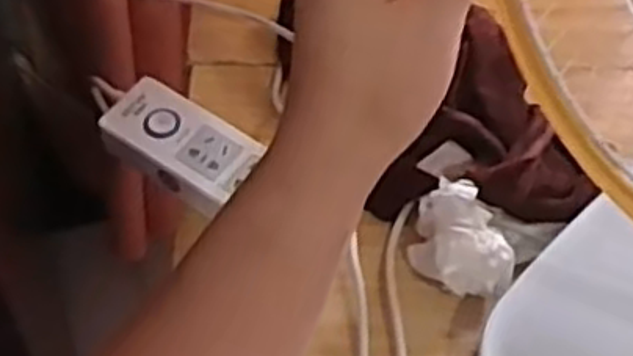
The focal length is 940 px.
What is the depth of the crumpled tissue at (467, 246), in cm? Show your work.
Edge pixels: (460, 180), (460, 296)
Actual size ≈ 7.1 cm
Size in pixels = 296 - 180 = 116 px
Depth = focal length * actual size / size in pixels = 940 * 7.1 / 116 = 57.5 cm
